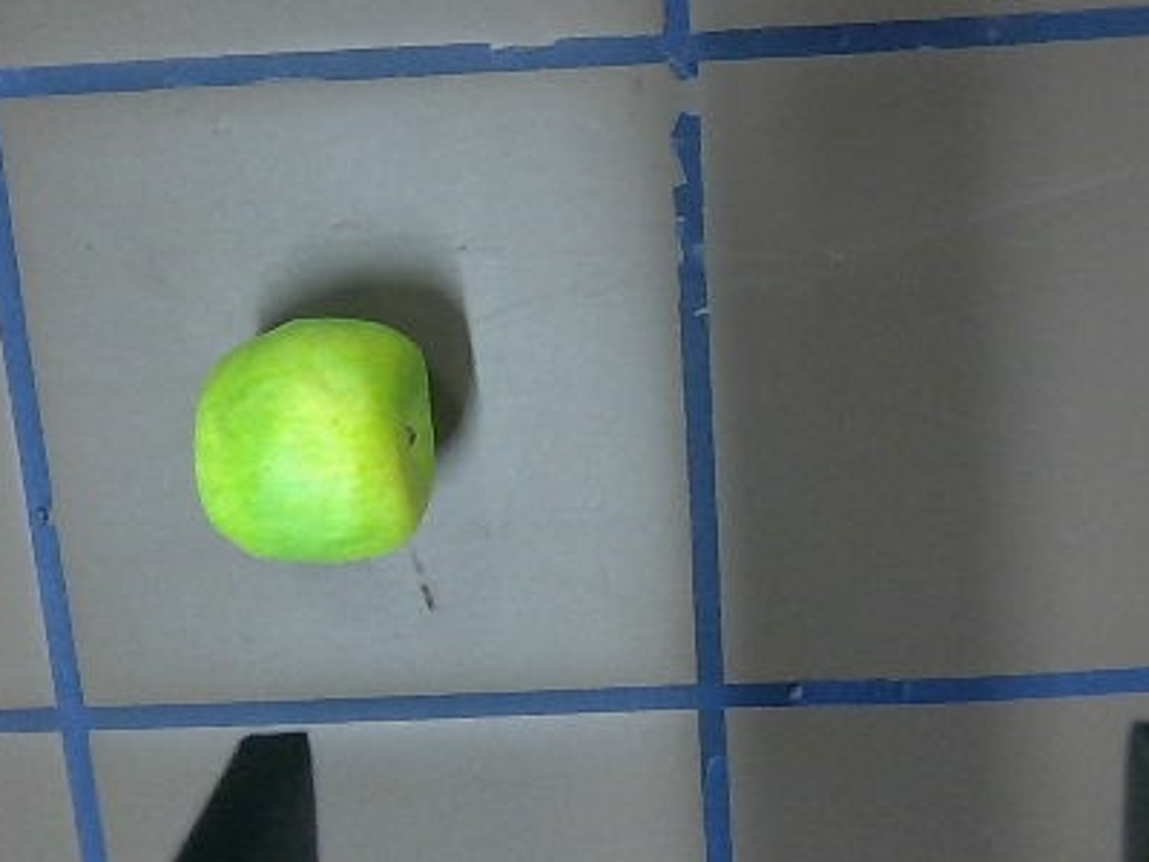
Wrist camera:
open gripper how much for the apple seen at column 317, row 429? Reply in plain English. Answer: The real-world width of the apple seen at column 317, row 429 is close to 0.073 metres.
